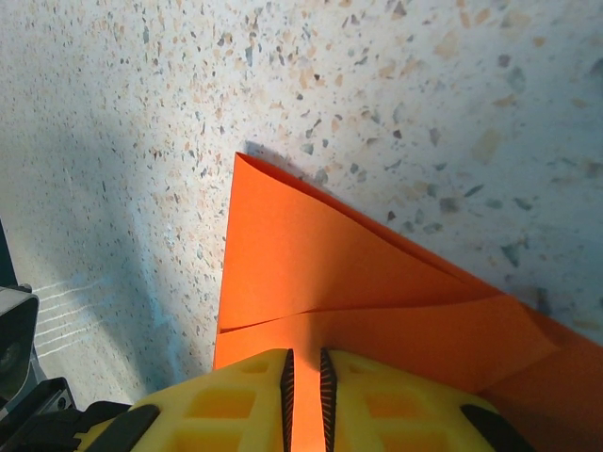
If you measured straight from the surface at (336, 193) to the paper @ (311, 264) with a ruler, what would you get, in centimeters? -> 1.9 centimeters.
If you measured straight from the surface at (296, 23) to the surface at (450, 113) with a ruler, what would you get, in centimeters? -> 4.0 centimeters.
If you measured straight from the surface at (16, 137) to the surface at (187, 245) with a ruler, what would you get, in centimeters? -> 26.0 centimeters.
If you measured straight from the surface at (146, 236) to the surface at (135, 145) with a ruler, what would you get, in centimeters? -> 3.8 centimeters.
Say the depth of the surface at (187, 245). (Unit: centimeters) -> 13.4 centimeters.
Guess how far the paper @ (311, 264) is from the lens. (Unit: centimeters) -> 8.9 centimeters.
